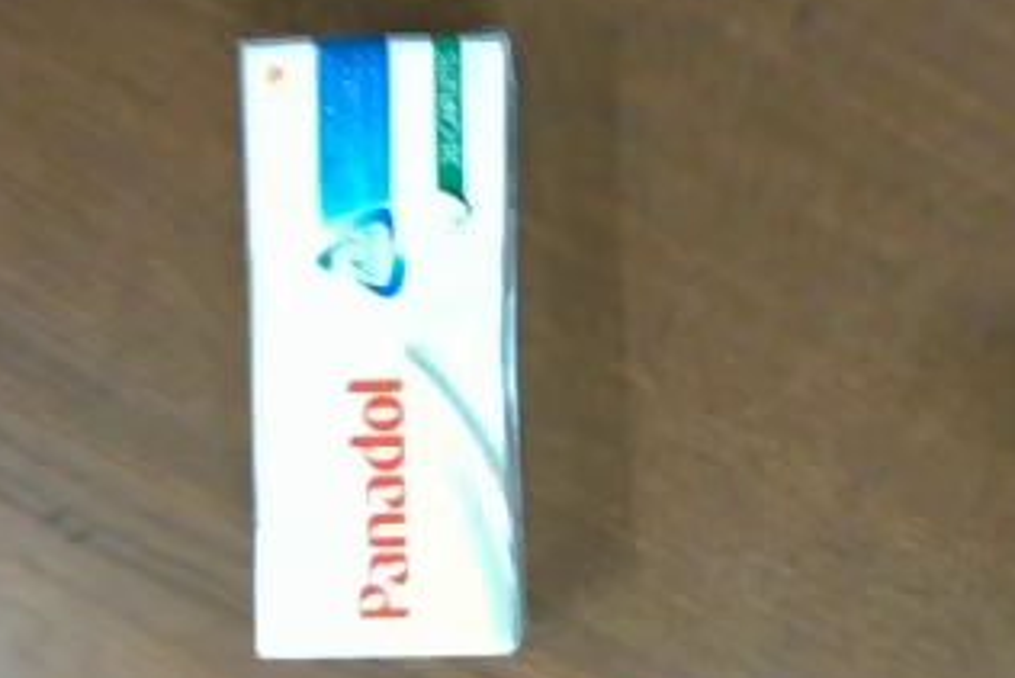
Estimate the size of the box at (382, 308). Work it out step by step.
Actual size ≈ 11.8 cm
Edge pixels: (376, 39), (391, 653)
Size in pixels = √((391 - 376)² + (653 - 39)²) = 614 px
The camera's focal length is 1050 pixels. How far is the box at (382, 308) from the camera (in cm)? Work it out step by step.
Distance = focal length · actual size / size in pixels = 1050 · 11.8 / 614 = 20.2 cm
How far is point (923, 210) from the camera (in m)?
0.230
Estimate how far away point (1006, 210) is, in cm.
23.0
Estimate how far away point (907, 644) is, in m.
0.230
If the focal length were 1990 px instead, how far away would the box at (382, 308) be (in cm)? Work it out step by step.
Distance = focal length · actual size / size in pixels = 1990 · 11.8 / 614 = 38.2 cm
